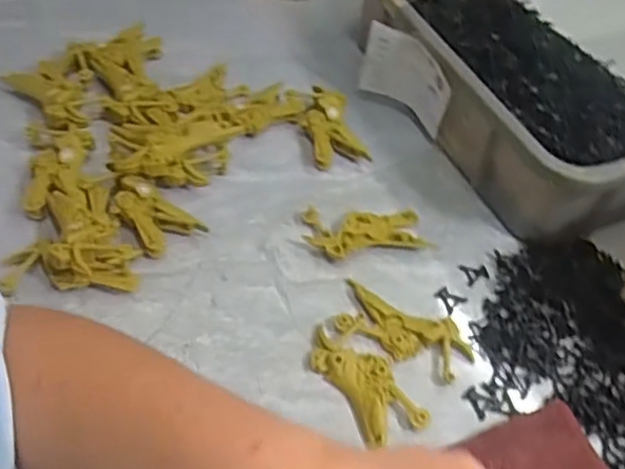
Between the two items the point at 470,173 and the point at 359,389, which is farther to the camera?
the point at 470,173

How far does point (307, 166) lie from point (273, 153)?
3.4 centimetres

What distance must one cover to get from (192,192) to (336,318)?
0.17 metres

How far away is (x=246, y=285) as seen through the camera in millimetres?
504

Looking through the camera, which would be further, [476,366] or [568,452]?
[476,366]

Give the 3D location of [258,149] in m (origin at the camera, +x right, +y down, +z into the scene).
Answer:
(-0.050, -0.078, 0.605)

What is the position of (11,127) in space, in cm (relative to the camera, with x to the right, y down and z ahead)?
(-27.8, -9.9, 60.8)

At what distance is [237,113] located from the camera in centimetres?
61.4

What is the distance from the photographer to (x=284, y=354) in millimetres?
469

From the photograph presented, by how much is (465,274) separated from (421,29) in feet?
0.71

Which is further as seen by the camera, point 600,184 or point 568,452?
point 600,184

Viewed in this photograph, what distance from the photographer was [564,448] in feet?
1.41

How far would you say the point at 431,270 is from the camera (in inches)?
20.78

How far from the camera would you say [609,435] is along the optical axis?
447 mm

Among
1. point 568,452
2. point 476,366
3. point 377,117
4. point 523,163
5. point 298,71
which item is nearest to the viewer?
point 568,452

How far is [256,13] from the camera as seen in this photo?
0.77 meters

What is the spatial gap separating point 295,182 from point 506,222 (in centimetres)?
18.7

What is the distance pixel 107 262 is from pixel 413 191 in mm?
270

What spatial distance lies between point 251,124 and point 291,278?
174 mm

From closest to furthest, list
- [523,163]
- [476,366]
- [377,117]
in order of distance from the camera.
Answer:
1. [476,366]
2. [523,163]
3. [377,117]

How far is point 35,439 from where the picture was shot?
320mm

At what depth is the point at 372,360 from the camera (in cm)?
46.0

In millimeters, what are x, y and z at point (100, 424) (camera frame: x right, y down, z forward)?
(-94, 84, 294)
